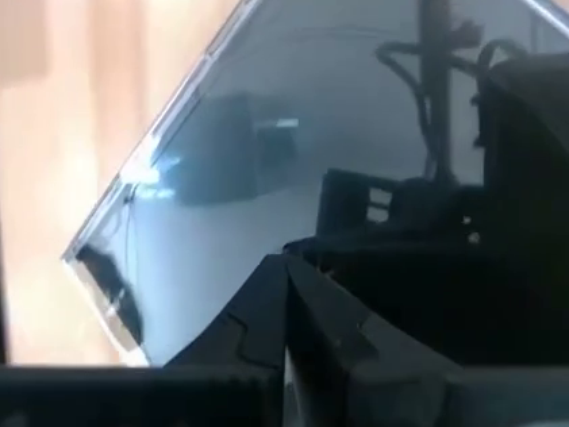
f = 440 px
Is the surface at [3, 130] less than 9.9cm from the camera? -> No.
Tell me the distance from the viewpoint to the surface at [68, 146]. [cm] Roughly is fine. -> It's roughly 14cm from the lens.
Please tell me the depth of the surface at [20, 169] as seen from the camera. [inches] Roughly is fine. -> The surface at [20, 169] sits about 6in away.
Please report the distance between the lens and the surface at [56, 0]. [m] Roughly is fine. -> 0.13m or so.
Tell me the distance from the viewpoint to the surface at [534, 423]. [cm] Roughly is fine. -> About 4cm.
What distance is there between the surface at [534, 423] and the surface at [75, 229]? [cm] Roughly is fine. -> Close to 14cm.
